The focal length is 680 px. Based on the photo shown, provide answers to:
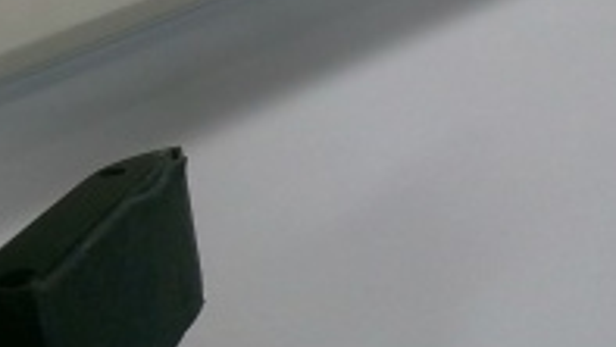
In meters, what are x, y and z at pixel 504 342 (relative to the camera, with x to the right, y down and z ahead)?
(0.057, 0.049, 0.189)

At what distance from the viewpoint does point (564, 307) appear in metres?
0.195

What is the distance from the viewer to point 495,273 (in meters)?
0.200

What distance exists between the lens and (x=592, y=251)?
0.205 meters

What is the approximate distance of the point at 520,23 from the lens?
253 mm

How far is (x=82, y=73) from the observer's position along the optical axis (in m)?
0.228

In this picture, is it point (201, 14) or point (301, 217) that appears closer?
point (301, 217)

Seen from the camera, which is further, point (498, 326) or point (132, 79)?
point (132, 79)

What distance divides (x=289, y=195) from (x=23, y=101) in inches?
3.35

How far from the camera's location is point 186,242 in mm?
102

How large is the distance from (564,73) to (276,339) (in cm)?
14.3

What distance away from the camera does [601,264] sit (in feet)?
0.665

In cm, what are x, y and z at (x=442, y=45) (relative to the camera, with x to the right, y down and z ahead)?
(4.9, -4.6, 24.4)

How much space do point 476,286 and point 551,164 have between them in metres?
0.055

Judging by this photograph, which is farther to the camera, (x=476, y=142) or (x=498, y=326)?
(x=476, y=142)

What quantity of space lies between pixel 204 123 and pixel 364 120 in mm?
51

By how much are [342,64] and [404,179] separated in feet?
0.161

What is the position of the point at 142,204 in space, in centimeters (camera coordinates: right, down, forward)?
(-2.1, 0.4, 9.1)

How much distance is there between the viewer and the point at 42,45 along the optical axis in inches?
8.58

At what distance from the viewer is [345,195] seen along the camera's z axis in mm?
210

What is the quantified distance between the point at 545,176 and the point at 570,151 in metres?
0.015
